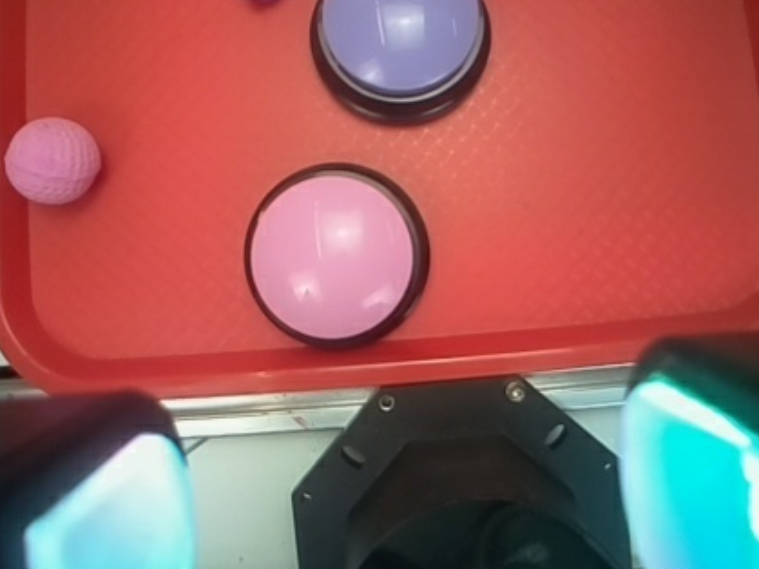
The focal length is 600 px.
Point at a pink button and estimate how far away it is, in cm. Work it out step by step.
Pixel: (336, 254)
Endpoints: (245, 255), (428, 255)
Size in the image = 428 - 245 = 183 px
Real size: about 8.1 cm
Depth = focal length * real size / size in the image = 600 * 8.1 / 183 = 26.6 cm
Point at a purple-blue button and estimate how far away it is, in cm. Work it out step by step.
Pixel: (401, 28)
Endpoints: (314, 29), (486, 29)
Size in the image = 486 - 314 = 172 px
Real size: about 8.0 cm
Depth = focal length * real size / size in the image = 600 * 8.0 / 172 = 27.9 cm
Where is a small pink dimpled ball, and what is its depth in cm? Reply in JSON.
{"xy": [55, 162], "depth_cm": 26.6}
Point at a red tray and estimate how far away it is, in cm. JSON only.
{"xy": [660, 189], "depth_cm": 29.7}
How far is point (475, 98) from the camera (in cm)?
30.0
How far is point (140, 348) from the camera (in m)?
0.288
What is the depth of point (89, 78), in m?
0.298
